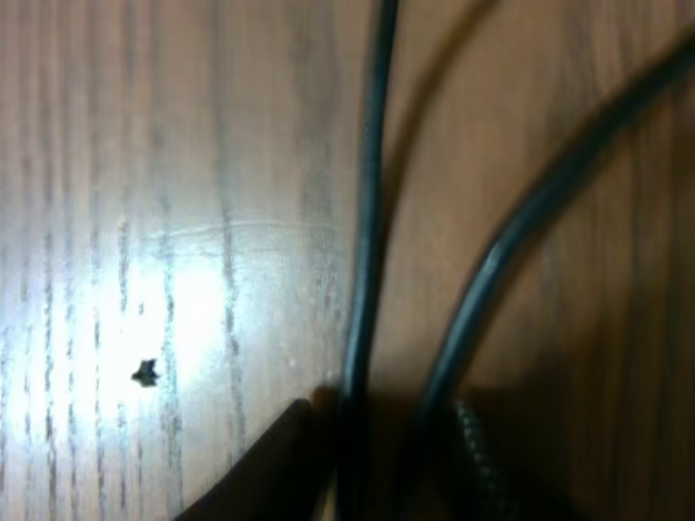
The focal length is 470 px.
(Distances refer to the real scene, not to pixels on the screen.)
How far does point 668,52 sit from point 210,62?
9.5cm

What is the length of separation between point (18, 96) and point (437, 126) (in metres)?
0.09

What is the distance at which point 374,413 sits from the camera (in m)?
0.10

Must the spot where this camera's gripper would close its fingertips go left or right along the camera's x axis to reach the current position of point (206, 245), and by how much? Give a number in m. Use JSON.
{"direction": "left", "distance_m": 0.036}

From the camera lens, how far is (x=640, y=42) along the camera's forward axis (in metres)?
0.09

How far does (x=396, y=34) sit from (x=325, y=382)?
0.07 metres

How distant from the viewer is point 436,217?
96 mm

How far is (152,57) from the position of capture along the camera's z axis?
0.10 m

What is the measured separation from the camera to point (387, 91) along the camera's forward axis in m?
0.10

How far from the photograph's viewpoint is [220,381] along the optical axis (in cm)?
10.1

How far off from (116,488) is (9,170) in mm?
71

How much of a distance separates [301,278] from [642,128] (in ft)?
0.25

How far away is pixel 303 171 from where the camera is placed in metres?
0.10

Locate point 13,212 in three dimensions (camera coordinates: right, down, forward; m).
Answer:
(-0.069, -0.010, 0.104)

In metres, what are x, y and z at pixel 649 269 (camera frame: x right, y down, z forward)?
(0.063, 0.002, 0.092)

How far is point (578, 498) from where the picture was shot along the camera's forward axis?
0.09m

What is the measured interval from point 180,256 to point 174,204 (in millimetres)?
11

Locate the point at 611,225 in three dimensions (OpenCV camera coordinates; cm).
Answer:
(5.5, -0.7, 9.3)

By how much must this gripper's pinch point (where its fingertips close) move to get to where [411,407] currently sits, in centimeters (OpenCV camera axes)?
(0.6, -0.3, 0.2)

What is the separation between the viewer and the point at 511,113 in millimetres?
94

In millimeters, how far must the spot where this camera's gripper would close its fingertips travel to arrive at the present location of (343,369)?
14
